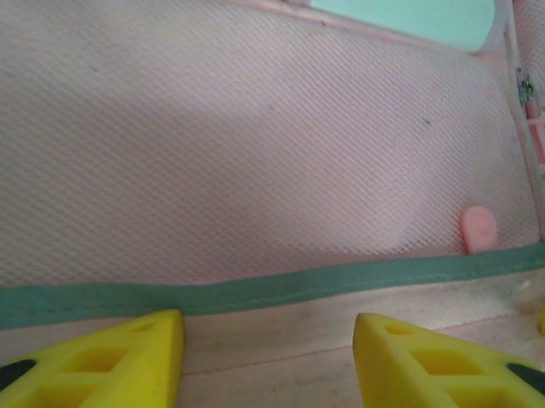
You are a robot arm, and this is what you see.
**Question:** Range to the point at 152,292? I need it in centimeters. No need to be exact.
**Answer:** Approx. 9 cm

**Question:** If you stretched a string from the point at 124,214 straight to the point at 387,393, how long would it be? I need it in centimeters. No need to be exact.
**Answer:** Approx. 8 cm

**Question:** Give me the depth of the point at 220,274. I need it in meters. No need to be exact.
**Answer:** Approx. 0.10 m

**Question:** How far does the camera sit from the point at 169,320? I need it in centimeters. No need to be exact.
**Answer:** Approx. 8 cm

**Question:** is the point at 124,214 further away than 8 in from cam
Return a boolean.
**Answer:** False

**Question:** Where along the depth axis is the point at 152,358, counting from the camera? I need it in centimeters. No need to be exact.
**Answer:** Approx. 7 cm

